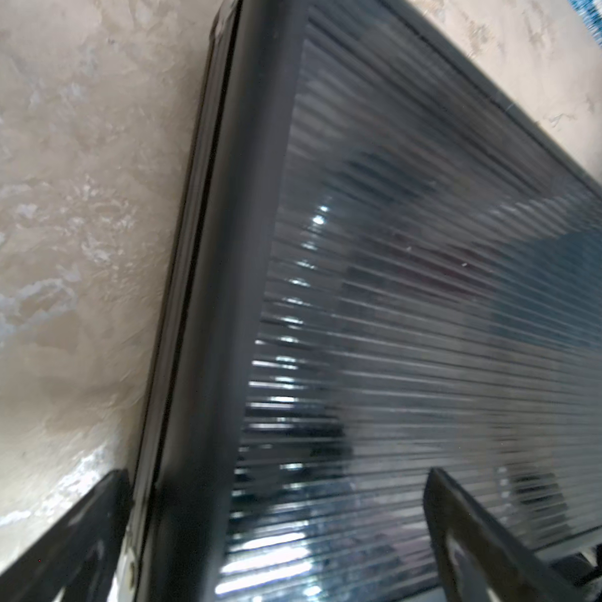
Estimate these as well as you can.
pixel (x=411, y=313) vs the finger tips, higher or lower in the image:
Higher.
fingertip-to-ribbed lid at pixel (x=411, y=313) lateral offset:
49 mm right.
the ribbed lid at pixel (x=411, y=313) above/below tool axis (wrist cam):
25 mm up.
